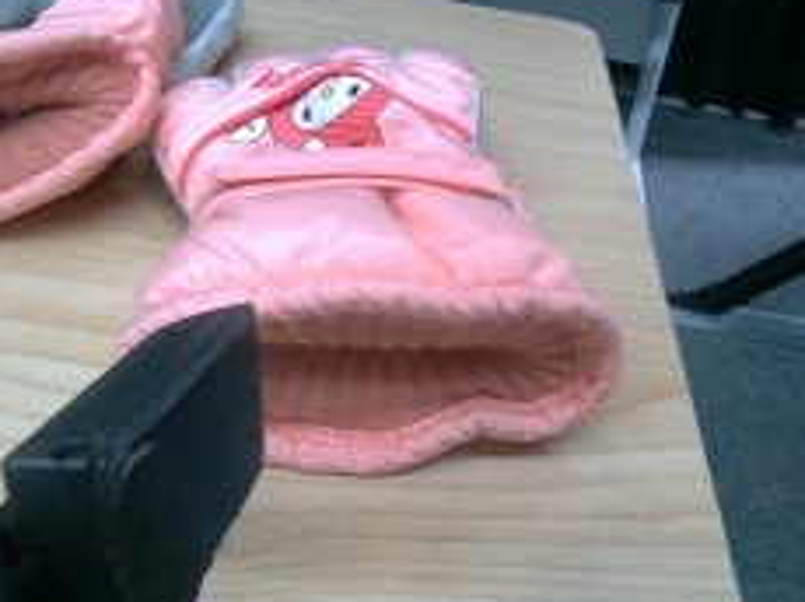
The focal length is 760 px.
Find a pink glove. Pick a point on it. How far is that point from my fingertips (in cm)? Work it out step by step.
Where the fingertips would meet: pixel (542, 358), depth ≈ 11.2 cm
Pink glove: pixel (439, 337), depth ≈ 14.7 cm
Ahead = object depth - fingertip depth = 14.7 - 11.2 = 3.5 cm
Right of the fingertips ≈ -1.7 cm
Down from the fingertips ≈ -0.2 cm
Distance = √(ahead² + right² + down²) = √(3.5² + (-1.7)² + (-0.2)²) = 3.9 cm
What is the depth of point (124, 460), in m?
0.062
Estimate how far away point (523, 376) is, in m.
0.168
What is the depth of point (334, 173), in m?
0.169
